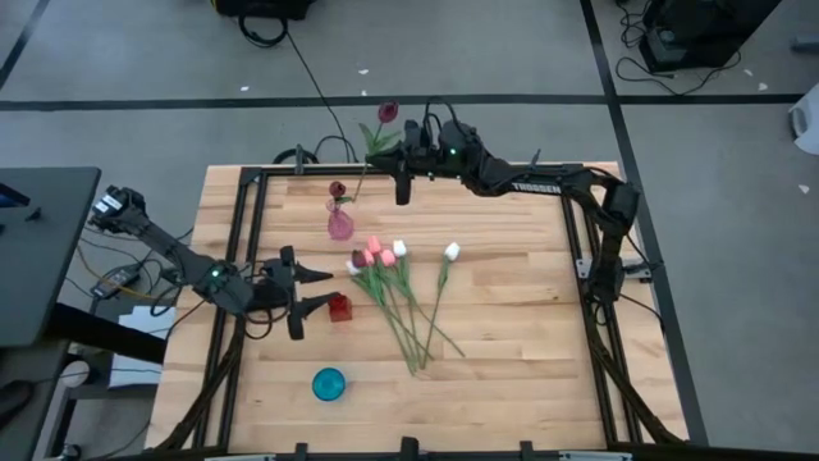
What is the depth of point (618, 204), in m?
0.71
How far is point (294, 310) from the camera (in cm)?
78.1
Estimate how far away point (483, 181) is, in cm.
79.3
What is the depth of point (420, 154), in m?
0.76
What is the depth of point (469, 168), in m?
0.79
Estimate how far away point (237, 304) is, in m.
0.70
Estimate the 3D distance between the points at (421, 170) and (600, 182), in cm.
33.6
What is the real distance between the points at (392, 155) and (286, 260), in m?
0.30
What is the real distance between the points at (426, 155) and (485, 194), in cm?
14.5
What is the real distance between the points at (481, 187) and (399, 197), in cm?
16.2
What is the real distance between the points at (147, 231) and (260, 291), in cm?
23.4
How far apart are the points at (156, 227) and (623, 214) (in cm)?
84.5
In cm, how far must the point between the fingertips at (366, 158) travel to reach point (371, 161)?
1.6
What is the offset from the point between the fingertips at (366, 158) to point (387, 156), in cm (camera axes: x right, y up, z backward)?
4.3, 0.2, 0.2
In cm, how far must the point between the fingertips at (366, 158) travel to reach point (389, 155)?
4.9
